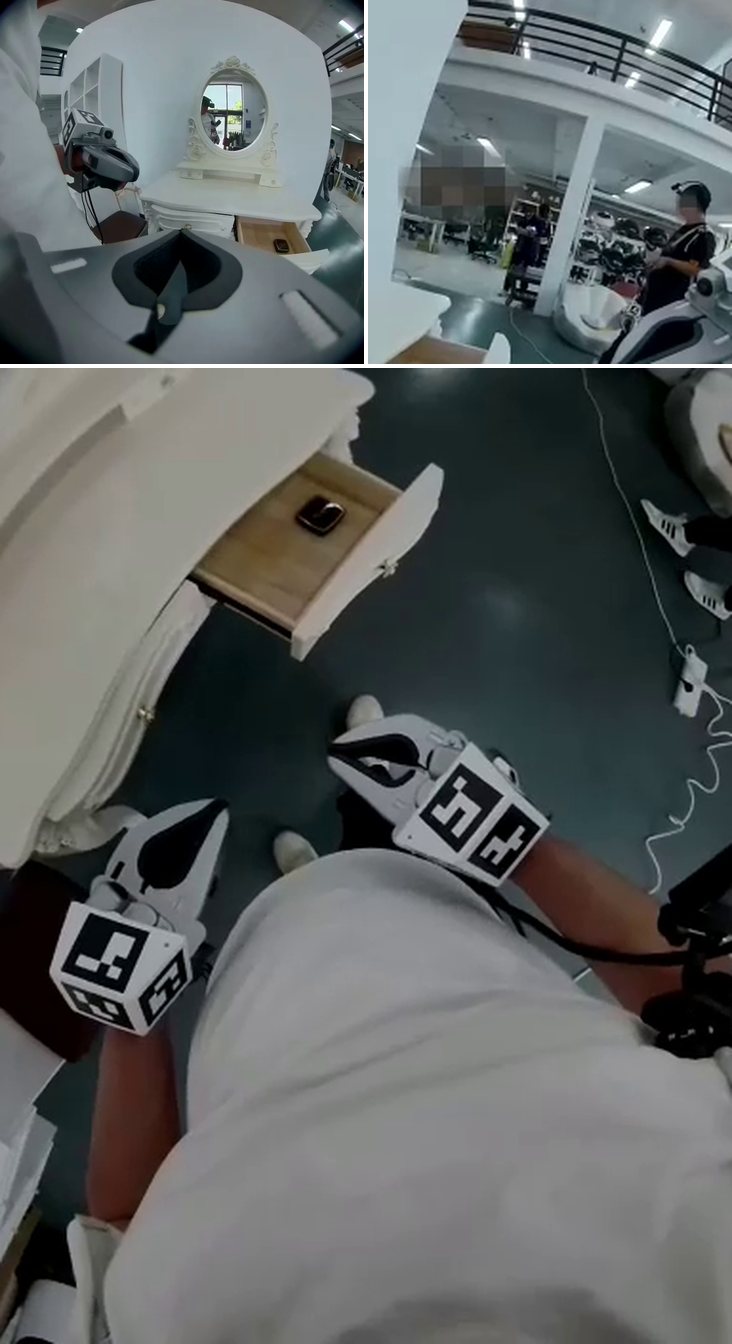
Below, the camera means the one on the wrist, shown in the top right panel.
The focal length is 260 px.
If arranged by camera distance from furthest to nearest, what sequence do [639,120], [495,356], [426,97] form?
[639,120] → [426,97] → [495,356]

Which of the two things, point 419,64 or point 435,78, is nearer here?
point 419,64

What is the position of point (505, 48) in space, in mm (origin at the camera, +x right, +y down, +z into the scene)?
(-557, -1731, 3475)

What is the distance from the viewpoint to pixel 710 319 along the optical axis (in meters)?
0.17

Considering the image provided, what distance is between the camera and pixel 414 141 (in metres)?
1.27

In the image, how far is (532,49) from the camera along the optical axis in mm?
3416

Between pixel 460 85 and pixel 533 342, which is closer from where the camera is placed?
pixel 533 342

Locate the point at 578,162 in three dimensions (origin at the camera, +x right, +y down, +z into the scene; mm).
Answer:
(317, -224, 3103)

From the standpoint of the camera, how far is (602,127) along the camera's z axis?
10.366 ft

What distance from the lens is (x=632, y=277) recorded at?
3.06m

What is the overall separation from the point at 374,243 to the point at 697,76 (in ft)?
13.64

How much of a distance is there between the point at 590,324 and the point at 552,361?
657 mm

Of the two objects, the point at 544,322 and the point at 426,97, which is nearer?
the point at 426,97

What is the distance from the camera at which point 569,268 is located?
3.02m

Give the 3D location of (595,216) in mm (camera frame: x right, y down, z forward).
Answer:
(552, 411, 3185)

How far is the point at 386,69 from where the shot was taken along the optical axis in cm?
90.1

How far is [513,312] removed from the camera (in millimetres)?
2881

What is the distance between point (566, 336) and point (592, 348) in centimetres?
30.2

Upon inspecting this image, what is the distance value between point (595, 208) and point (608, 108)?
1.21 m

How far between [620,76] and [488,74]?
1600 mm

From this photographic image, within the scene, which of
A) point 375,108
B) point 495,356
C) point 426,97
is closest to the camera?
point 495,356

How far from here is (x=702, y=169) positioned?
3549mm

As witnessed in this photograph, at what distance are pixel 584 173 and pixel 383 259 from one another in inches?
92.64
